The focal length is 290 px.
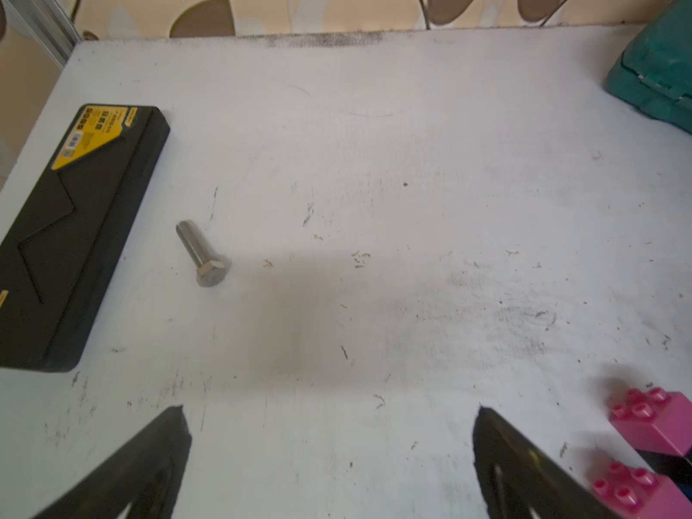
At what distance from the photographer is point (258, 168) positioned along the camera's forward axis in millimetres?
296

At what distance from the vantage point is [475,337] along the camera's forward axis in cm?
23.8

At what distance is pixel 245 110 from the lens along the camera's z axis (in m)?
0.33

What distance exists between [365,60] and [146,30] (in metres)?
0.30

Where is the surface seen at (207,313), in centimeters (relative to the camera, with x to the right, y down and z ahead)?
(-11.8, 4.3, 23.8)

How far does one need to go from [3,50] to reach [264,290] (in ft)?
1.39

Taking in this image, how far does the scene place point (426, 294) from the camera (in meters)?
0.25

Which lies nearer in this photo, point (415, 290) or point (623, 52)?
point (415, 290)

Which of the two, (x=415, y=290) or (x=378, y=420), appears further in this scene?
(x=415, y=290)

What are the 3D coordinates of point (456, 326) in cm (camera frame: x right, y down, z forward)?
(8.8, 5.1, 24.1)

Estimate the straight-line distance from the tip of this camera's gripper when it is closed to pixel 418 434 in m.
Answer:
0.14

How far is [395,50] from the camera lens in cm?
37.6

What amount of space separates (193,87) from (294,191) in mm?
197

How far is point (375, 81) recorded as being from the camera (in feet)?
1.15

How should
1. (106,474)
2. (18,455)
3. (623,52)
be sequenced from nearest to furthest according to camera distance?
(106,474), (18,455), (623,52)

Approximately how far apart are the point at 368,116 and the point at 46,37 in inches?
17.32

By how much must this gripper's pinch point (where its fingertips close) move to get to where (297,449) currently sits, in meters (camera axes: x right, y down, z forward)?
(-0.029, 0.075, 0.108)

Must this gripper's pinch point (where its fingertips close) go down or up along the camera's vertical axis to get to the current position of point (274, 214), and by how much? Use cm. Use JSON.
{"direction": "up", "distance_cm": 9.1}

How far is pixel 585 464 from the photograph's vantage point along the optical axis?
20.8 centimetres

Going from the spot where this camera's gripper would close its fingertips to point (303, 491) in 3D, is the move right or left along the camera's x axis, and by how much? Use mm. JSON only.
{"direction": "left", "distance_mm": 24}

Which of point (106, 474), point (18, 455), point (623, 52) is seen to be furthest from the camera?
point (623, 52)

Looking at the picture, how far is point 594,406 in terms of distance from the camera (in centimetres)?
22.2

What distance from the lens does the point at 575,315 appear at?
0.25 metres

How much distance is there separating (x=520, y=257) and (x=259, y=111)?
1.003 feet

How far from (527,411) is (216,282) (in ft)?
0.86

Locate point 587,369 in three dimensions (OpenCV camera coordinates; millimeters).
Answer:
(183, 78, 231)

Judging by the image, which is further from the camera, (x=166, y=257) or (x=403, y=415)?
(x=166, y=257)
